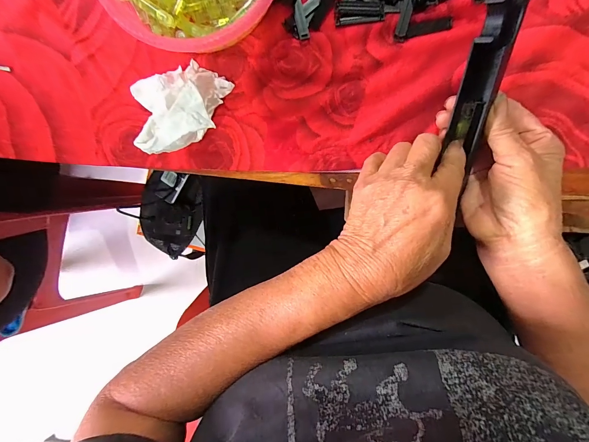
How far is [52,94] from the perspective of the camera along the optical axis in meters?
0.30

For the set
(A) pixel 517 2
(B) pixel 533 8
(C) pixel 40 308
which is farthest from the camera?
(C) pixel 40 308

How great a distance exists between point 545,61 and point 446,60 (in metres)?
0.09

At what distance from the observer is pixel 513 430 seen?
0.515ft

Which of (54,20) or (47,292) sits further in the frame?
(47,292)

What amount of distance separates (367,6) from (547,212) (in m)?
0.24

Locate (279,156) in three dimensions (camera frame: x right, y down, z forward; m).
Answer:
(-0.016, -0.066, 0.290)

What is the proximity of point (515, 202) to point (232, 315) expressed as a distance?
0.768 feet

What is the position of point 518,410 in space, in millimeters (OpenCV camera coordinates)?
(128, 108, 163)

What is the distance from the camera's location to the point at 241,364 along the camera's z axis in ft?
0.71

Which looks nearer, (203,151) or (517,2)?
(517,2)

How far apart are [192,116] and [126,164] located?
0.11 meters

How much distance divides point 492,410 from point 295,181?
0.752 feet

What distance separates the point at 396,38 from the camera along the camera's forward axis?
27.1 cm

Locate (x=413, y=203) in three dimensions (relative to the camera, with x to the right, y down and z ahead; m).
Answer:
(0.083, -0.012, 0.200)

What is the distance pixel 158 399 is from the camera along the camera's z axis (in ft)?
0.69

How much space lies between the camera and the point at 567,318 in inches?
9.03

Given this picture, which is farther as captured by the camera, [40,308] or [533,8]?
[40,308]

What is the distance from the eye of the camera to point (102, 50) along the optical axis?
0.29 metres

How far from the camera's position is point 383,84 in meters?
0.28

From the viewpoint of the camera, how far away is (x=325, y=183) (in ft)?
0.96

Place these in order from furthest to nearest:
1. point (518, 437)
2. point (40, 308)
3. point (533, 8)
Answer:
point (40, 308)
point (533, 8)
point (518, 437)
